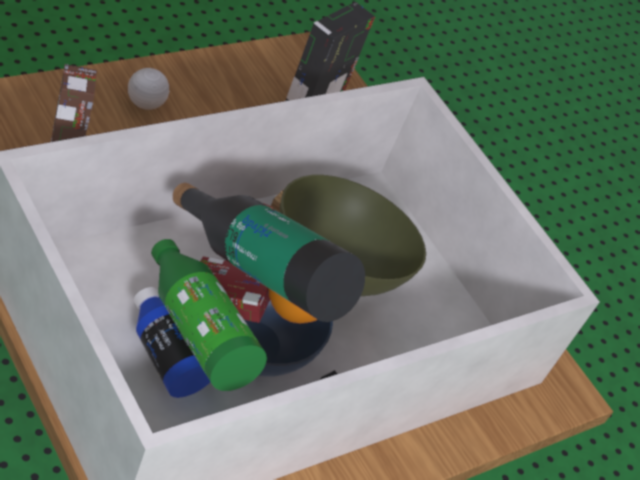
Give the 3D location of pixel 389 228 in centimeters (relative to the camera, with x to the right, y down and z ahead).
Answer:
(9.0, -1.5, 160.5)

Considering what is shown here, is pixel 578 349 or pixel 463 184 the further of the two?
pixel 578 349

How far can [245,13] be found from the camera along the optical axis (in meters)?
3.492

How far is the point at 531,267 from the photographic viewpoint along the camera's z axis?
155.0 cm

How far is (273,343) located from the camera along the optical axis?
1509 mm

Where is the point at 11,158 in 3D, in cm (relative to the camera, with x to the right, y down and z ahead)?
(-33.8, -8.9, 136.3)

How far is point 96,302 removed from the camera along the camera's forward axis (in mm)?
1478

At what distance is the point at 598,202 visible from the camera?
11.118ft

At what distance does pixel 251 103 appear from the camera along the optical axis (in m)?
1.799

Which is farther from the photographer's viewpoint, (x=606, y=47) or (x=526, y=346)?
(x=606, y=47)

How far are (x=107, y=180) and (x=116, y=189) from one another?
25 mm

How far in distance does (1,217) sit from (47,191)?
72 millimetres

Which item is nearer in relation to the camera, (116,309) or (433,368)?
(433,368)

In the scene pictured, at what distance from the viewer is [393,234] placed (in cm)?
160.1

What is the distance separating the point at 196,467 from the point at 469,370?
357 millimetres

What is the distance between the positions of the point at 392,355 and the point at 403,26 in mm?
2255

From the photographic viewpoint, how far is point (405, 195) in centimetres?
174.1
